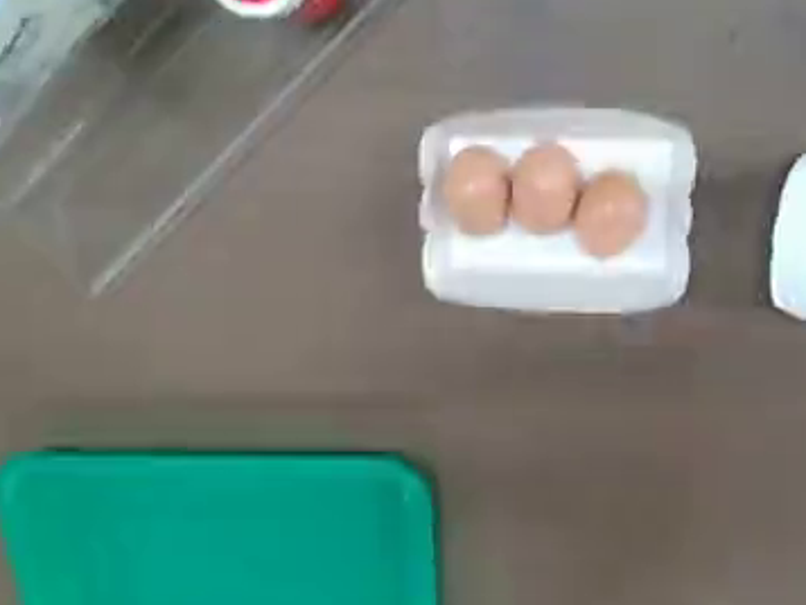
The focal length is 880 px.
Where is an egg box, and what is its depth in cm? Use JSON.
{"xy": [520, 272], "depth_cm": 56.8}
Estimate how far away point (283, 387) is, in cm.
63.3
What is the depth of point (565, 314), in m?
0.601
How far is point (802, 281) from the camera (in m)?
0.557
